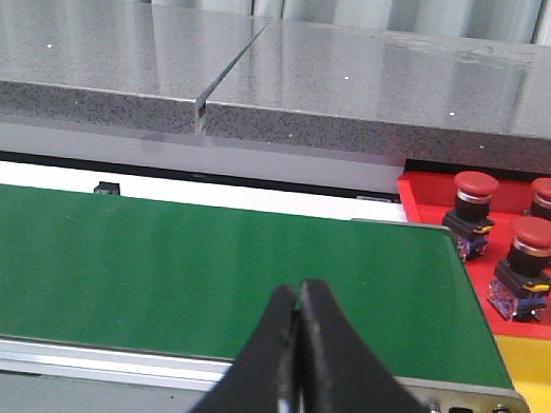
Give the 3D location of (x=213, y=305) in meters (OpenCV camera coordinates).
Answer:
(-0.034, 0.054, 0.292)

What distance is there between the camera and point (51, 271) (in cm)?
30.9

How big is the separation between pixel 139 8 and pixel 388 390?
1040 millimetres

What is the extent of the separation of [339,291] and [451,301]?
67 millimetres

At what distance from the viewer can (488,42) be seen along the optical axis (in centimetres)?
100.6

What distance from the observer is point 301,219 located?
1.249ft

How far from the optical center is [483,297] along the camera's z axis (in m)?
0.423

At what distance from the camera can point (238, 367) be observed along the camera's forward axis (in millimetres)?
83

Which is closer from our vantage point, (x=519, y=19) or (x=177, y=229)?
(x=177, y=229)

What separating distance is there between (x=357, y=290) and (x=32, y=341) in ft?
0.575

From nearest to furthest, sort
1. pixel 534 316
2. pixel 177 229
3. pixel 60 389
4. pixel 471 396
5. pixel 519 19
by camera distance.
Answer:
pixel 471 396, pixel 60 389, pixel 177 229, pixel 534 316, pixel 519 19

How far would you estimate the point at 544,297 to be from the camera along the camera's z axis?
391 millimetres

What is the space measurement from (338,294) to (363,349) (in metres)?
0.226

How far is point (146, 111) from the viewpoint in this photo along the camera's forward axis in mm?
532

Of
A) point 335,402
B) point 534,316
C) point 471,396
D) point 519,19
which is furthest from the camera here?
point 519,19

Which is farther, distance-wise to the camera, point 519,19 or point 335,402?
point 519,19

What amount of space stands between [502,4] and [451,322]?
98.3 cm

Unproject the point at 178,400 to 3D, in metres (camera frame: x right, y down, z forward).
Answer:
(-0.048, 0.097, 0.270)

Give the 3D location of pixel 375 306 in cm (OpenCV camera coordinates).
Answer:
(5.8, 5.7, 30.2)

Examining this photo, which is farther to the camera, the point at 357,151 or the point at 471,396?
the point at 357,151

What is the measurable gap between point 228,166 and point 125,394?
0.334m

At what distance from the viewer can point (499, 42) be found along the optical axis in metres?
1.021

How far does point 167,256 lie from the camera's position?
0.329 m
